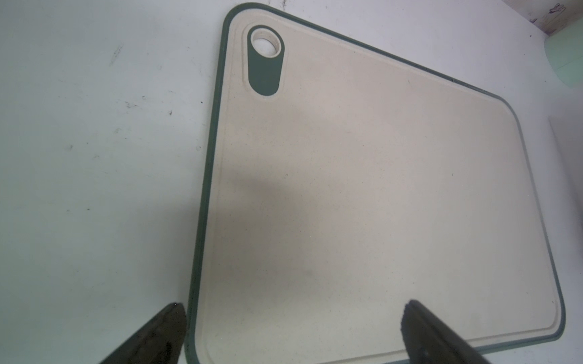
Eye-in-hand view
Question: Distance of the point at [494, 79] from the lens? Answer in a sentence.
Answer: Along the camera's viewing axis, the point at [494, 79] is 13.0 inches out.

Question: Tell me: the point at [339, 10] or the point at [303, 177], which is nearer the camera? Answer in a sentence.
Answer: In the comparison between the point at [339, 10] and the point at [303, 177], the closer to the camera is the point at [303, 177].

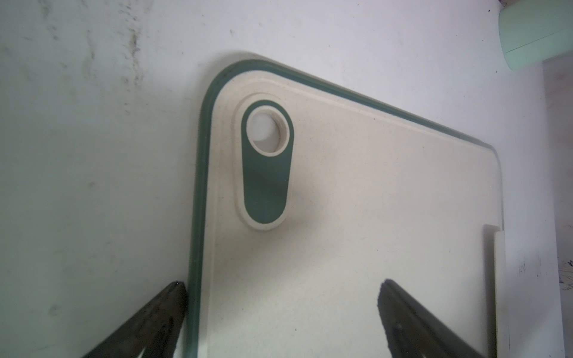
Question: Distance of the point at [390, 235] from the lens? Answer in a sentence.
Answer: Along the camera's viewing axis, the point at [390, 235] is 6.6 inches out.

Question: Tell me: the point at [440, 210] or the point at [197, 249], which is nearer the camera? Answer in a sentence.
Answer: In the comparison between the point at [440, 210] and the point at [197, 249], the closer to the camera is the point at [197, 249].

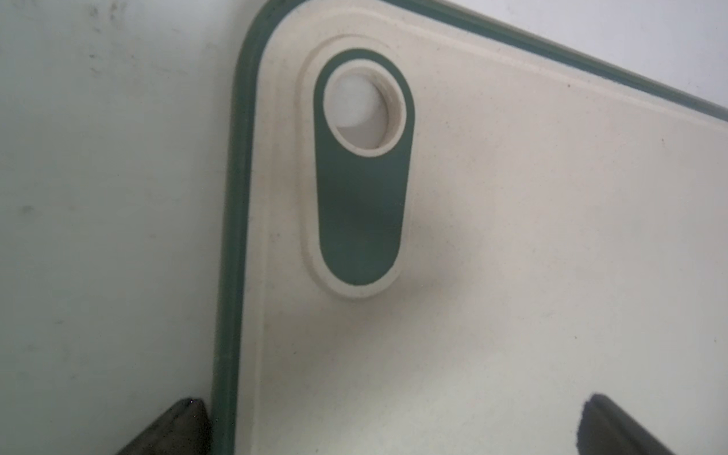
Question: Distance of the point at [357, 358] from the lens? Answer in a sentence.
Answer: Along the camera's viewing axis, the point at [357, 358] is 4.8 inches out.

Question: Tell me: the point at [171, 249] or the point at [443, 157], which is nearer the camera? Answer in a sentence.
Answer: In the comparison between the point at [171, 249] and the point at [443, 157], the closer to the camera is the point at [171, 249].

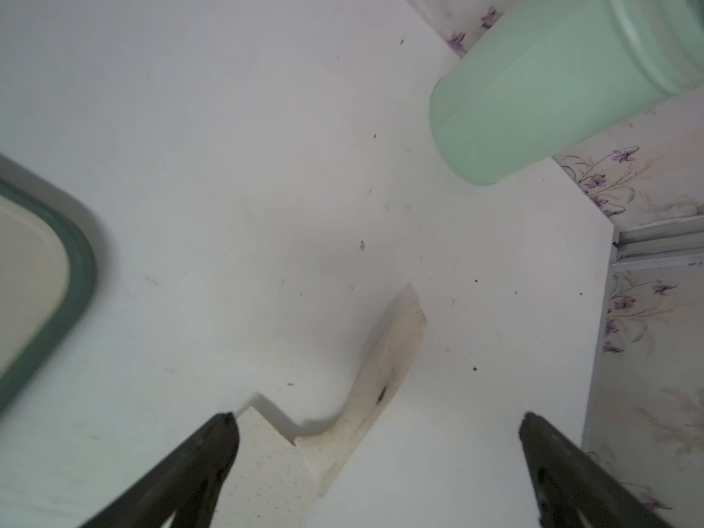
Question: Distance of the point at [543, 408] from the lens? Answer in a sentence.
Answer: Along the camera's viewing axis, the point at [543, 408] is 11.2 inches out.

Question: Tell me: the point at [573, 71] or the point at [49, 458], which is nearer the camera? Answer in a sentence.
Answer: In the comparison between the point at [573, 71] and the point at [49, 458], the closer to the camera is the point at [49, 458].

